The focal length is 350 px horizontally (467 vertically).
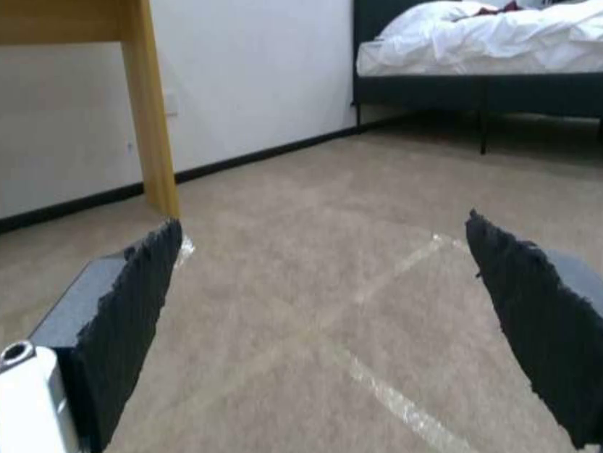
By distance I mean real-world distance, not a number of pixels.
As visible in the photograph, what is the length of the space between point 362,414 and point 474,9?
248.1 cm

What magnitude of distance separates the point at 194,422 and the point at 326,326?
33.5 centimetres

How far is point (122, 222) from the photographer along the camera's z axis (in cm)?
149.1

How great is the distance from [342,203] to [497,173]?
2.557ft

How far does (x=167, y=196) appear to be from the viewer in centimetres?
148.5

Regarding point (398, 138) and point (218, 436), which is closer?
point (218, 436)

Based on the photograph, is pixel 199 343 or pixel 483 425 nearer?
pixel 483 425

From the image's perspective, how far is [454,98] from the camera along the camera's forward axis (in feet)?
6.882

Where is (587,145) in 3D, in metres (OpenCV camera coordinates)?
(1.587, -0.337, 1.965)

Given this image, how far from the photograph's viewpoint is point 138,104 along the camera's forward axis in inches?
61.25

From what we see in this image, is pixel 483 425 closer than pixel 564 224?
Yes

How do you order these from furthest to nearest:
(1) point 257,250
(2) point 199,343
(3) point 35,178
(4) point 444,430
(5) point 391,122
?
(5) point 391,122 > (3) point 35,178 > (1) point 257,250 > (2) point 199,343 > (4) point 444,430

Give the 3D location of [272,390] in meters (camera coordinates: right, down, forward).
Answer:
(-0.056, 0.236, 0.677)

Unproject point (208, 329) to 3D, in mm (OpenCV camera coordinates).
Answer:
(-226, 186, 851)

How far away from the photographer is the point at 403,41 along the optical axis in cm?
229.5

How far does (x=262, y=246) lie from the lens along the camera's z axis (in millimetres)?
1214

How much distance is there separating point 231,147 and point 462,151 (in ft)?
4.457

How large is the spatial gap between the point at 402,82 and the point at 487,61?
1.818 ft

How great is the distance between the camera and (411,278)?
97.2 centimetres

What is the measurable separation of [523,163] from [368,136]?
1.059 metres

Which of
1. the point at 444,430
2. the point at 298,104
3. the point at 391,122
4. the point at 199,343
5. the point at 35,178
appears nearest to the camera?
the point at 444,430

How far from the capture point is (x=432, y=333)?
78.1 centimetres

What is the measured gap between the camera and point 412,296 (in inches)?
35.69
